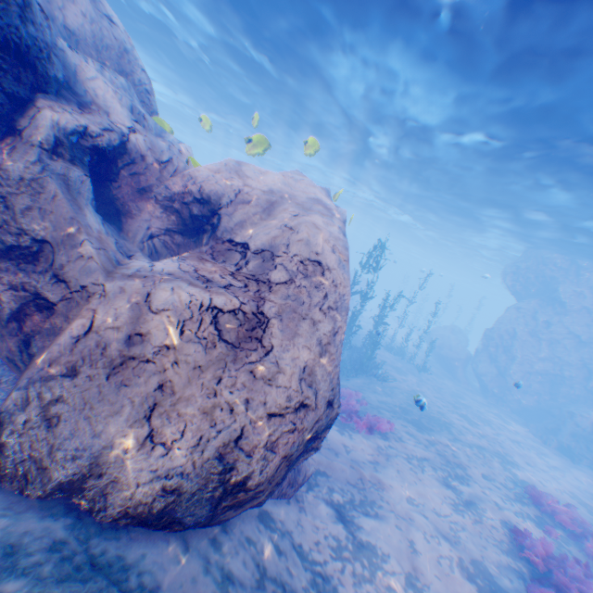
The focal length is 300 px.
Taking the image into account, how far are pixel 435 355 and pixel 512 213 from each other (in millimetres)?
14298

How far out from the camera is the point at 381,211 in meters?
37.4

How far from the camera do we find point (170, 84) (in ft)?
82.2

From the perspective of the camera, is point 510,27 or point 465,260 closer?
point 510,27

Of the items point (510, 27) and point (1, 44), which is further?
point (510, 27)

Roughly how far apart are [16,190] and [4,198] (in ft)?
0.68

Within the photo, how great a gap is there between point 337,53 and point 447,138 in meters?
6.56

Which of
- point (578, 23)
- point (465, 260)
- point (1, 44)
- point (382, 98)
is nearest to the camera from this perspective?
point (1, 44)

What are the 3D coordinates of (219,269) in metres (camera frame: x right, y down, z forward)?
(-1.33, -0.47, 5.10)

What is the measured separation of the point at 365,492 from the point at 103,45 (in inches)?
493

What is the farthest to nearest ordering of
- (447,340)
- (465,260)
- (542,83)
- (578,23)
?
(465,260) → (447,340) → (542,83) → (578,23)

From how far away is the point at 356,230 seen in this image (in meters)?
69.2

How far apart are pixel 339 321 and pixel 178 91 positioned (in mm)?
29750

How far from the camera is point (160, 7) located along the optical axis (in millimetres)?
14289

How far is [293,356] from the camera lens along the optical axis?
4.43 m

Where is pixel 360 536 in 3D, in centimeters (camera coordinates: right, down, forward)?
(143, 532, 656)

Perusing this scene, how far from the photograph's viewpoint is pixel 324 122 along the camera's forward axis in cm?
1886

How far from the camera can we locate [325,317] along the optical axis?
4898 mm

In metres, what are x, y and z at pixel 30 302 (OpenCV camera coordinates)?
(-3.87, 0.09, 4.31)

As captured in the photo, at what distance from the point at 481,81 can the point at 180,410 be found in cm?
1329

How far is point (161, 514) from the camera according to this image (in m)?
3.47

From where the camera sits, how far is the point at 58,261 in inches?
170
